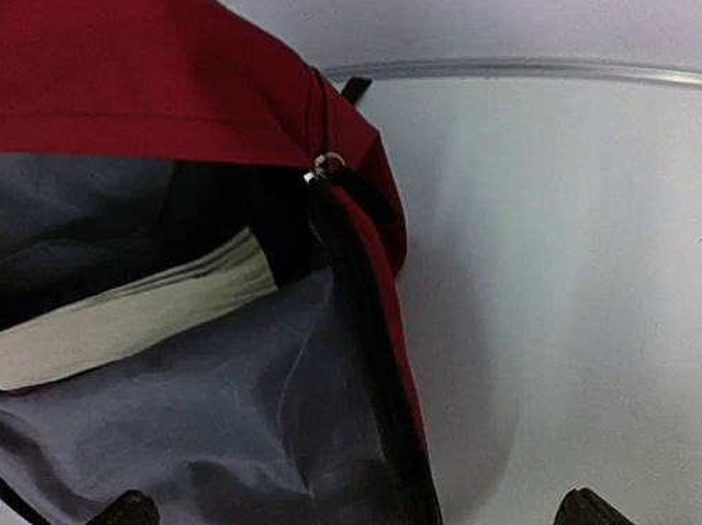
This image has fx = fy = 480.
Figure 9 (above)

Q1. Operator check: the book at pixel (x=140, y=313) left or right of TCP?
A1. Left.

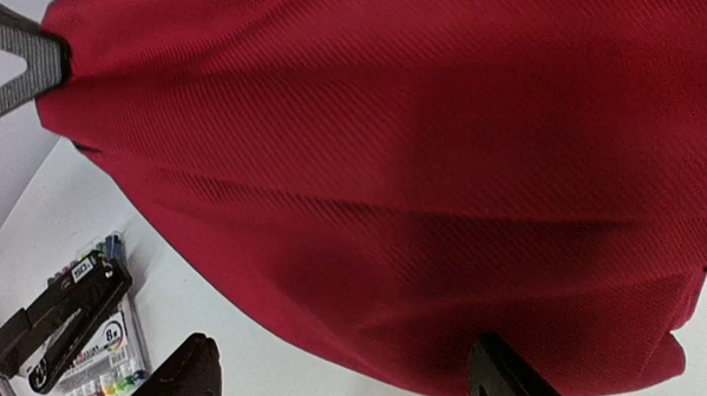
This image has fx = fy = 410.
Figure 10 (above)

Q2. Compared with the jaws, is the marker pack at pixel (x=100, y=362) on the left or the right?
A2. Left.

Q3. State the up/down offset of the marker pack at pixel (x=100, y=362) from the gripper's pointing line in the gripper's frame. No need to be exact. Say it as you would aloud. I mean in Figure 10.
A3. Down: eighteen centimetres.

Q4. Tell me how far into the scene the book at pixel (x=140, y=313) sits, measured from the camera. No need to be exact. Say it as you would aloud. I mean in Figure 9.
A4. Eighteen centimetres.

